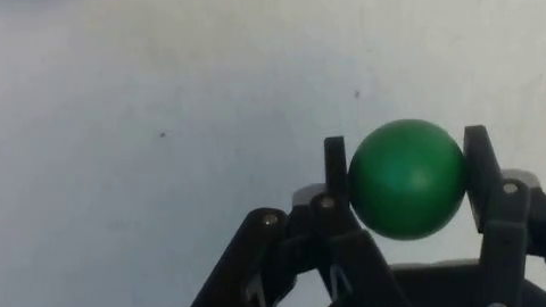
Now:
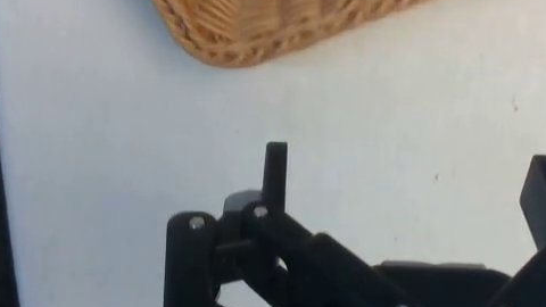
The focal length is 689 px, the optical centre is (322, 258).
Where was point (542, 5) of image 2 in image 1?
out of view
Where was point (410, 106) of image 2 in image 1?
[292, 20]
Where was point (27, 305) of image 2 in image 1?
out of view
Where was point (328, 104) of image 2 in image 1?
[192, 33]
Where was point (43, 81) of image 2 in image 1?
out of view
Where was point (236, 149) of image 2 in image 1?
[101, 108]
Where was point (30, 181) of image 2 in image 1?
out of view
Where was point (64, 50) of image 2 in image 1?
out of view
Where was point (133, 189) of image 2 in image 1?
[2, 174]
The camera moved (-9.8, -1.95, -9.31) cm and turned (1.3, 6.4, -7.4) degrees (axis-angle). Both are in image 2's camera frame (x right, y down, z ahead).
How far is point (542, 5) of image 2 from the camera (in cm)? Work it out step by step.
In image 1: out of view, so can't triangulate
Estimated depth ≈ 41.8 cm
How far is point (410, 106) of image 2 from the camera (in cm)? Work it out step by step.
In image 1: (292, 20)
Lens distortion: small
With the camera's turn undone = (292, 20) rotated by (-1.3, -6.4, 7.4) degrees = (245, 29)
Shift in x = 245 - 410 = -165 px
Pixels from centre = 245 - 322 = -77 px
Depth = (focal length · move right - pixels from centre · move ahead) / shift = (689 · (-9.8) - (-77) · (-9.31)) / (-165) = (-6752.2 - 716.87) / (-165) = -7469.07 / (-165) = 45.3 cm
